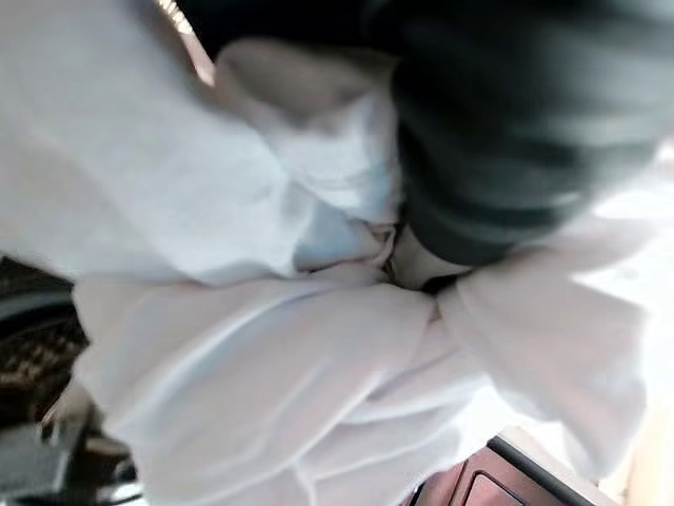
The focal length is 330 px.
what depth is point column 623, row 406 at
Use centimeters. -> About 8.9 centimeters.
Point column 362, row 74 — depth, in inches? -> That's 3.0 inches.
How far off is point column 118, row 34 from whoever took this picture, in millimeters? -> Looks like 75 millimeters.
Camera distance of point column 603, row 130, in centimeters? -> That's 6.6 centimeters.
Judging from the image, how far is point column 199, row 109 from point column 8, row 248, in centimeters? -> I'd say 7.7 centimeters.
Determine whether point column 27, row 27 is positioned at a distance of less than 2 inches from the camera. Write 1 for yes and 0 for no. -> 0
